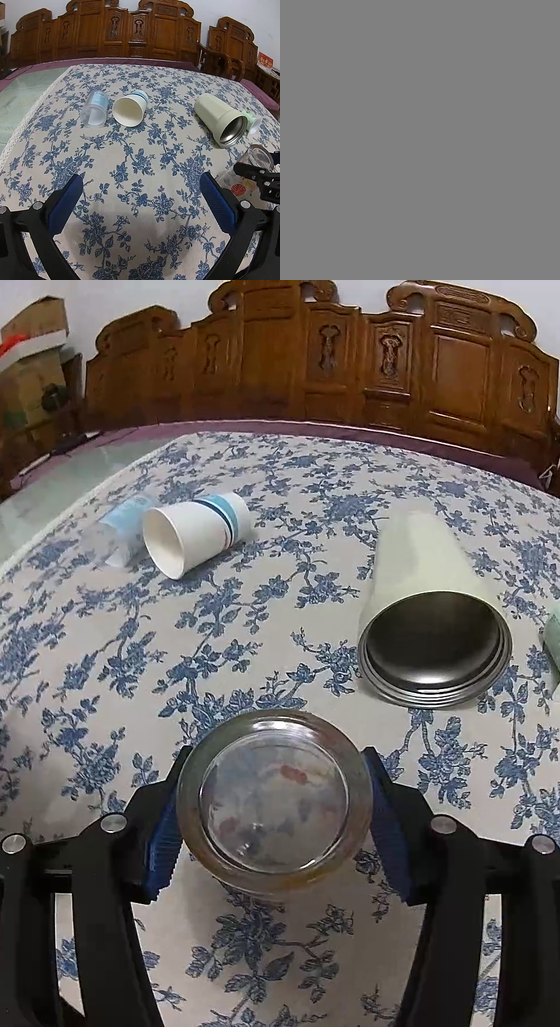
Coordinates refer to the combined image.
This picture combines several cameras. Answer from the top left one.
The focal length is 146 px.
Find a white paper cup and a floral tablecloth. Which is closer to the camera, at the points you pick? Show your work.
White paper cup: pixel (129, 110), depth ≈ 31.1 cm
Floral tablecloth: pixel (132, 162), depth ≈ 26.0 cm
Comparison: 26.0 < 31.1
Closer to the camera: floral tablecloth
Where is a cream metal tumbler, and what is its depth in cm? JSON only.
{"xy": [220, 120], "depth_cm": 27.3}
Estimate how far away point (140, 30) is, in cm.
108.1
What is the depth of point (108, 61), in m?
1.078
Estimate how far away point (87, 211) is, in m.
0.183
